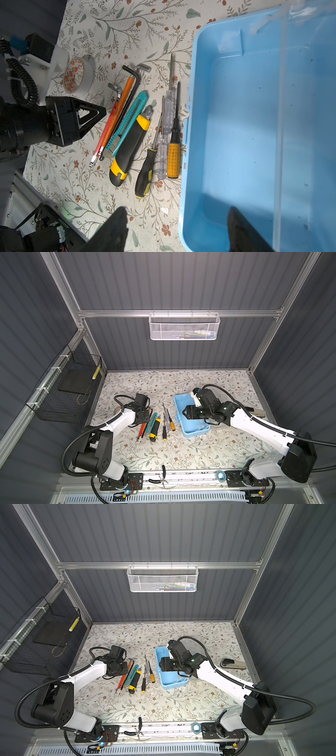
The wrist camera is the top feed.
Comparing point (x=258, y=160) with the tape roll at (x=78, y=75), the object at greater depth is the tape roll at (x=78, y=75).
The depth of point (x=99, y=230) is 8 cm.
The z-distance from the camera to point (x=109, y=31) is 40 cm.
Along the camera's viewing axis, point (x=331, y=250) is 14 cm out.
